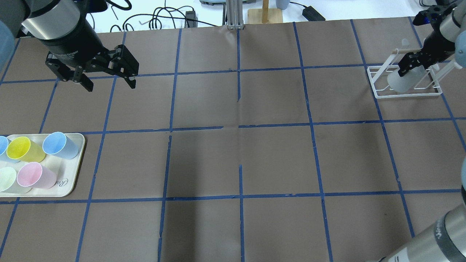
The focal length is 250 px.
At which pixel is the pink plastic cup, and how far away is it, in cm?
(33, 175), 81.0 cm
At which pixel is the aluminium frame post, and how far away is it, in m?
(234, 8), 0.972 m
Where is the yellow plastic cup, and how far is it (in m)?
(20, 147), 0.843 m
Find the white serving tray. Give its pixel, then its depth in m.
(66, 171), 0.843 m
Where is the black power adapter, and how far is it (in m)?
(309, 13), 1.164 m
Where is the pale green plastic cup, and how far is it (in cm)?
(8, 180), 80.1 cm
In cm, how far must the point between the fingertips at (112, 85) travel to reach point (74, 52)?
14.5
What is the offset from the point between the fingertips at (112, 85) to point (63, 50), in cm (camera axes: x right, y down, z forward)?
0.0, -2.7, -15.4
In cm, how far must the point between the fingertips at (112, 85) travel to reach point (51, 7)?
21.7
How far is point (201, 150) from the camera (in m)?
0.858
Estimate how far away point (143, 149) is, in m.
0.870
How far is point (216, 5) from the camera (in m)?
1.228
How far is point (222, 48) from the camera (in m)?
1.032
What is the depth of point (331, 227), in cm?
73.5
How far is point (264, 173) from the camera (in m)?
0.811
